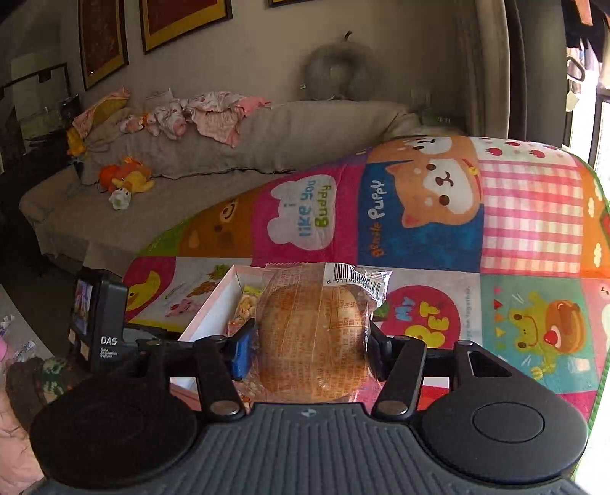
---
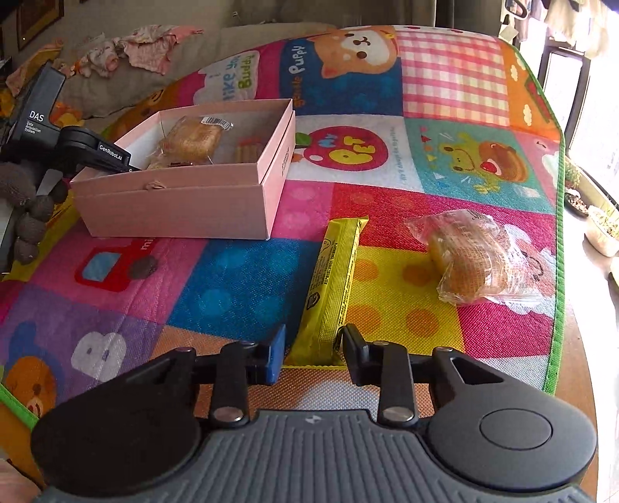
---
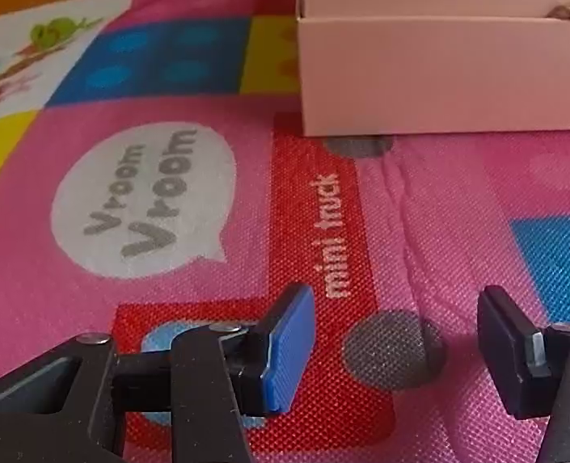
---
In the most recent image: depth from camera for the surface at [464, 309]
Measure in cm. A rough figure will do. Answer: 17 cm, roughly.
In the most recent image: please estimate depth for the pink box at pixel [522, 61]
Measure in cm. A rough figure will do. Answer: About 21 cm from the camera.
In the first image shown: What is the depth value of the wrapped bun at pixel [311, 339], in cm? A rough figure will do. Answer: The camera is 11 cm from the wrapped bun at pixel [311, 339].
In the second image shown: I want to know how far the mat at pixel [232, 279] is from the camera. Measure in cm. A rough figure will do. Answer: Estimated at 21 cm.
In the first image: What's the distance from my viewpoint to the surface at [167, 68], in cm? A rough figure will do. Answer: I'd say 126 cm.
